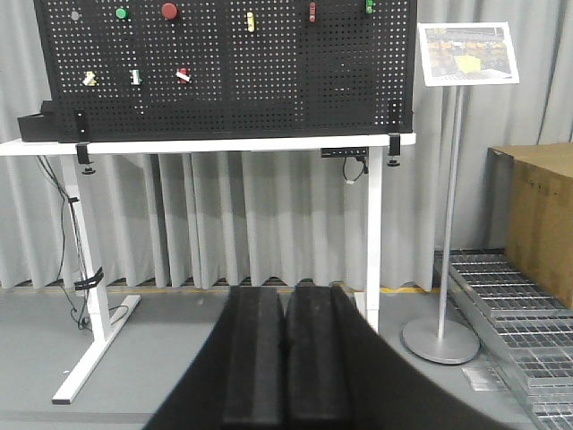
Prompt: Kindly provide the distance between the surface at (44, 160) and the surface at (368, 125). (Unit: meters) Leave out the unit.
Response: 1.497

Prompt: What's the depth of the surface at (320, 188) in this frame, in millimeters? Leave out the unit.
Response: 1988

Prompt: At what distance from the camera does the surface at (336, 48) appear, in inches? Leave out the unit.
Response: 46.7

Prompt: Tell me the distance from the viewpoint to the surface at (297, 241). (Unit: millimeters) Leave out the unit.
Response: 2088

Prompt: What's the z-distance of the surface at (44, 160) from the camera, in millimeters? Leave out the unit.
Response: 1982

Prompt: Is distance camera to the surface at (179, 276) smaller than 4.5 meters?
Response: yes

